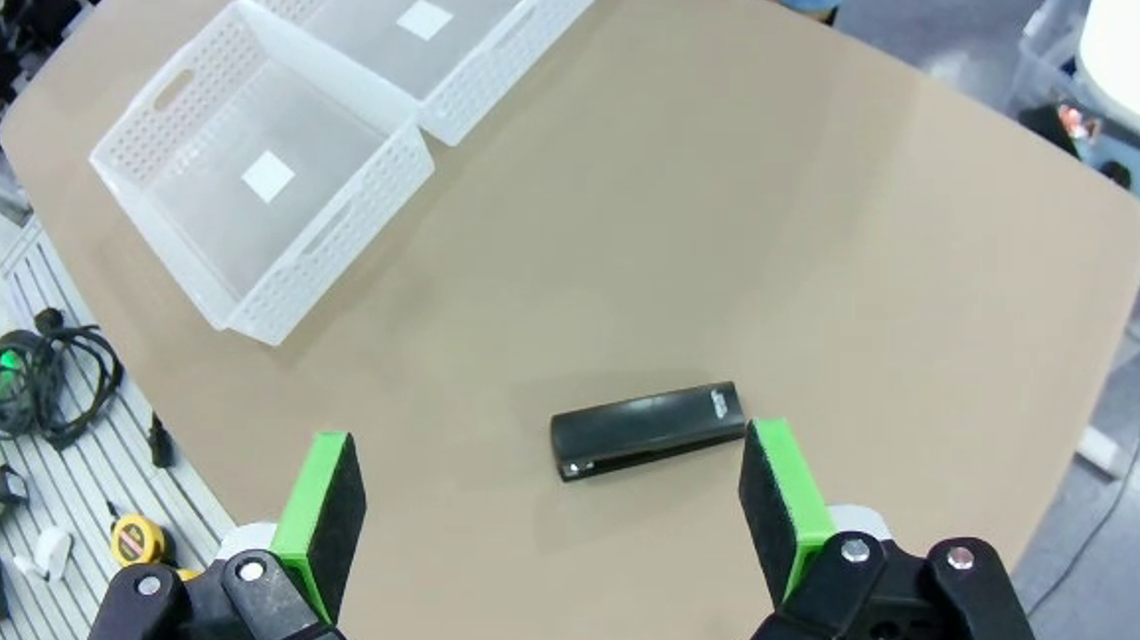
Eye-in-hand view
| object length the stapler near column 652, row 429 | 11 centimeters |
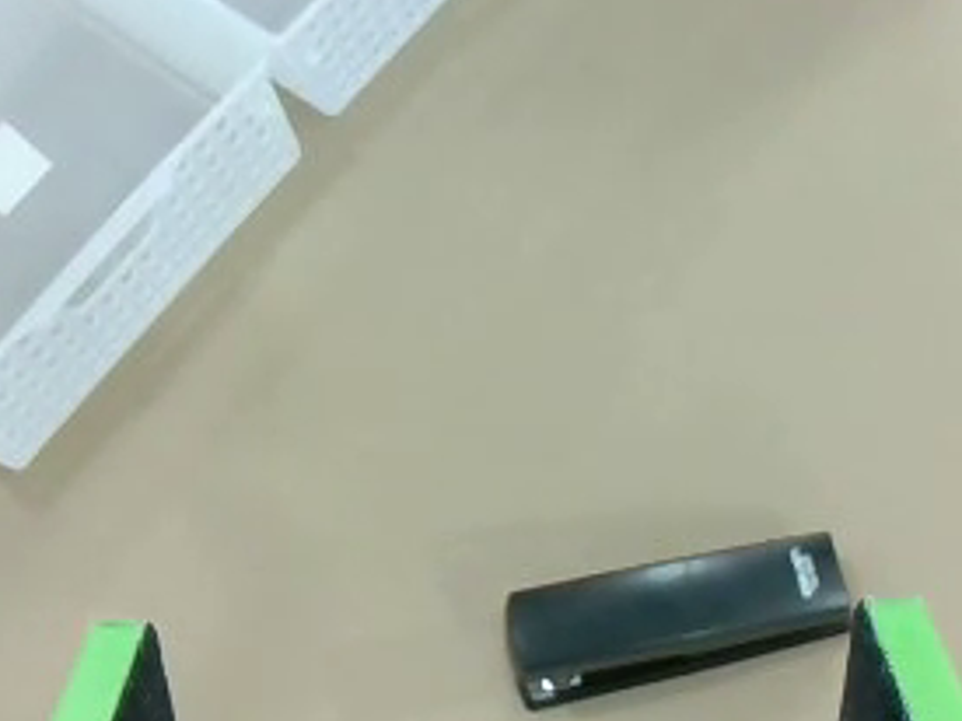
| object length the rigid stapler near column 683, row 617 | 11 centimeters |
